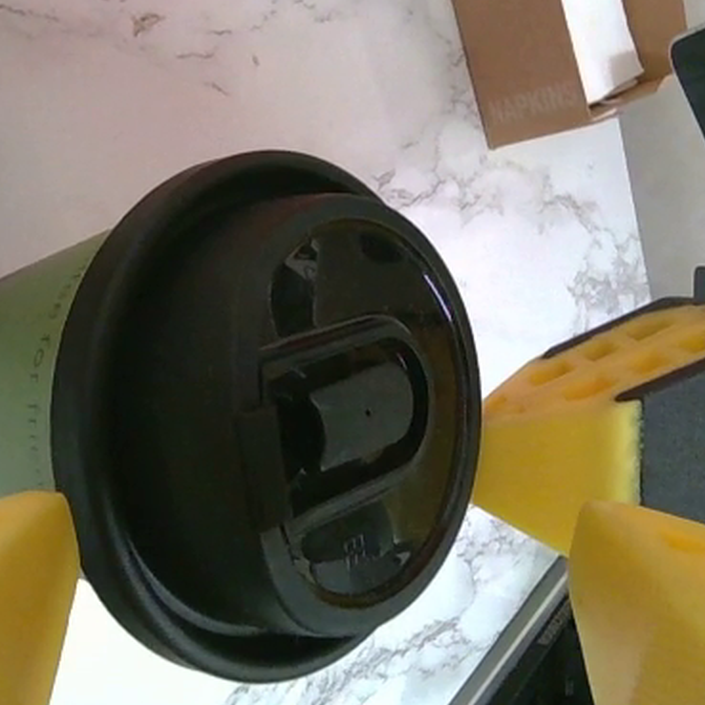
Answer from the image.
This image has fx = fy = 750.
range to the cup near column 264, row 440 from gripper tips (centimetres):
1.4
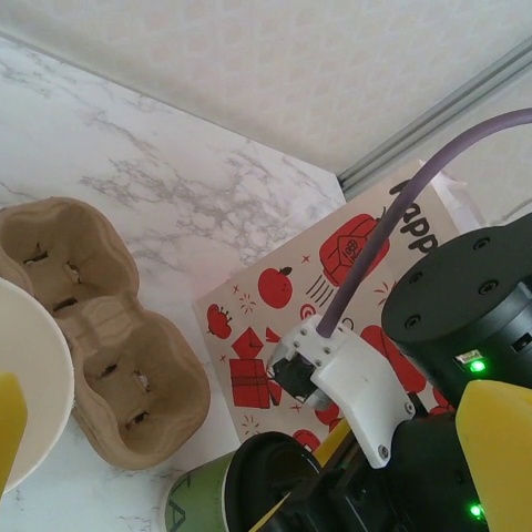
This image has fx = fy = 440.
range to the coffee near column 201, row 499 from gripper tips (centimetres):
24.1
